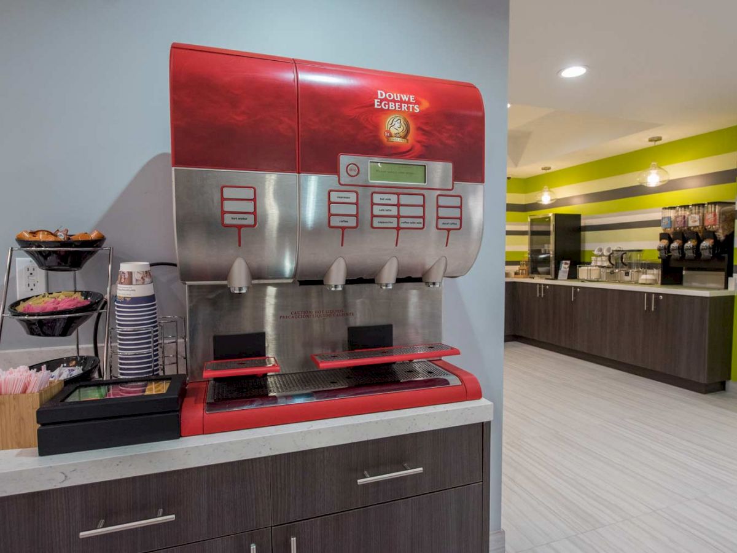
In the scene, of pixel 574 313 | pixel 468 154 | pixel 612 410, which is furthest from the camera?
pixel 574 313

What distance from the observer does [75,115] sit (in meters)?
1.31

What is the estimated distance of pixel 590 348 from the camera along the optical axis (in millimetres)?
5062

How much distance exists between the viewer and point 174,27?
136cm

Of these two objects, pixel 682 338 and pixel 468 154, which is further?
pixel 682 338

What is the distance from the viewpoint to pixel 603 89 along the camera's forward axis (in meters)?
3.37

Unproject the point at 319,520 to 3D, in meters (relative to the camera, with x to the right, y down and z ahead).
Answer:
(-0.12, 0.57, 1.01)

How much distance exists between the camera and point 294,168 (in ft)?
3.50

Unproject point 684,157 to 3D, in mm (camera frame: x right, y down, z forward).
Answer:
(3414, -1284, 4684)

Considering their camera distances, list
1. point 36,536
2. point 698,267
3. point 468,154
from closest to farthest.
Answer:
point 36,536 → point 468,154 → point 698,267

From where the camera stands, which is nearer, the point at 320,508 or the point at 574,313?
the point at 320,508

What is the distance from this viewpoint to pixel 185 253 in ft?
3.37

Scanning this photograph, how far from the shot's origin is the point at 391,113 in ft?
3.74

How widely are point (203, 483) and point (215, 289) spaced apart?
53 cm

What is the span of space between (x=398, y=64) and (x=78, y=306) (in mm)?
1323

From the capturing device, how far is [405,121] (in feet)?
3.79

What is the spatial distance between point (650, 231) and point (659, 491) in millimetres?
3620

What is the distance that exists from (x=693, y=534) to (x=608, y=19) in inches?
103

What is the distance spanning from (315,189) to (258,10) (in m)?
0.79

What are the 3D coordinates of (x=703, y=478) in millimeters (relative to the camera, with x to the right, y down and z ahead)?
(1919, 1155, 2482)

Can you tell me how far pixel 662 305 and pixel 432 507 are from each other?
4.18 meters

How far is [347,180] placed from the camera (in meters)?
1.11

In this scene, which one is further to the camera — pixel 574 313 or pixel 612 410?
pixel 574 313
